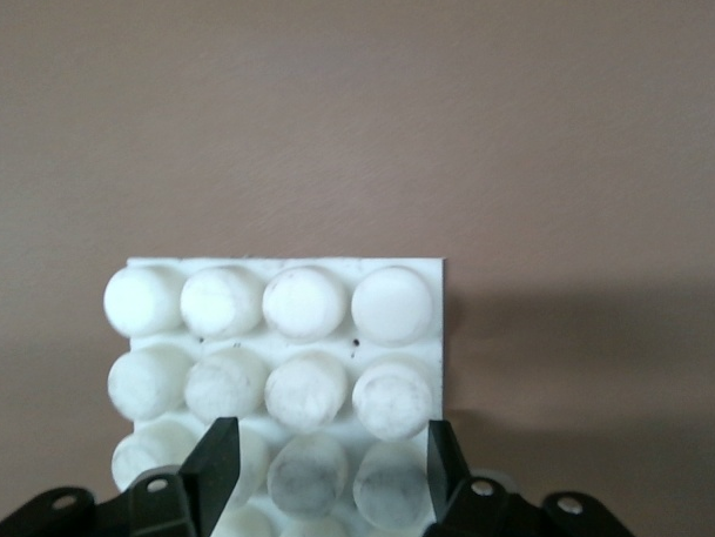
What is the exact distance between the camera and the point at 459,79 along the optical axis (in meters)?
0.165

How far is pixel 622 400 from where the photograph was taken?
15.7cm

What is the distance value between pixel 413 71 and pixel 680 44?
0.089m

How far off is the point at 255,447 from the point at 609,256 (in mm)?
145

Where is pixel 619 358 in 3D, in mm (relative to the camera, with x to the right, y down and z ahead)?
(92, 32, 157)

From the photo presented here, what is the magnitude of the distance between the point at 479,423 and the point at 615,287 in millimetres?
69

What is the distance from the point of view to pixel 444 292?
6.66 inches

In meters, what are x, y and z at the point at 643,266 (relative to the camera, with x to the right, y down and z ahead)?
(0.099, -0.001, 0.154)

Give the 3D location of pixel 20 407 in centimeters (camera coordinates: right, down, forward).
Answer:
(-15.9, 6.6, 21.4)

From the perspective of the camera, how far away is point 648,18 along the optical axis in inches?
5.96

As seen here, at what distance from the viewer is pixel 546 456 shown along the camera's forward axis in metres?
0.164

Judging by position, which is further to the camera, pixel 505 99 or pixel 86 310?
pixel 86 310

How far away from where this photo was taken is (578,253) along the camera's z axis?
0.159 metres

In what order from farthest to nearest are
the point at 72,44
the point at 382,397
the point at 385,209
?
the point at 72,44 → the point at 385,209 → the point at 382,397

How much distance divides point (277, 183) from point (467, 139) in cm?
7.5

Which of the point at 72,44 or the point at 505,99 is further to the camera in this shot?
the point at 72,44

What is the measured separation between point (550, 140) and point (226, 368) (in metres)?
0.141

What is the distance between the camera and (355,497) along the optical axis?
157 mm

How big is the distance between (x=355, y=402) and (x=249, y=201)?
0.293ft

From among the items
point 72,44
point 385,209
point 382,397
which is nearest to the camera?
point 382,397

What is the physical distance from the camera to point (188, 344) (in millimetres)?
176

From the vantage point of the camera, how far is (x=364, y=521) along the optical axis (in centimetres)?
16.7

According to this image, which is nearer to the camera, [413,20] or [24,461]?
[413,20]
